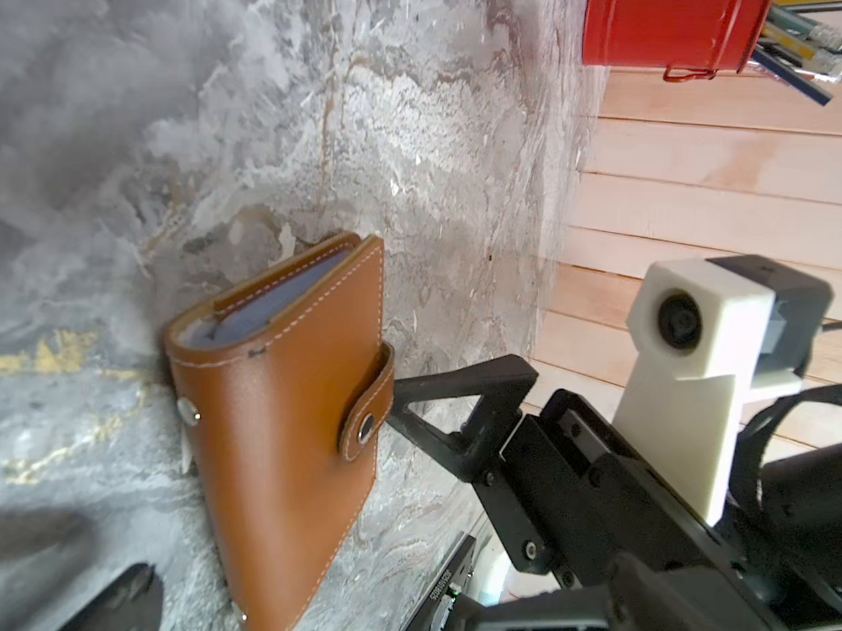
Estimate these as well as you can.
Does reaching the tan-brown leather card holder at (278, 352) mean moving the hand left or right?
left
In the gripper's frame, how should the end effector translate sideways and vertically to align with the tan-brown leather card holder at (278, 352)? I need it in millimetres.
21 to the left and 38 up
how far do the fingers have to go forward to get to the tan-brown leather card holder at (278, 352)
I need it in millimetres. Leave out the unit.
26
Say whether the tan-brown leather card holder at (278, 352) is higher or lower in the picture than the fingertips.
higher
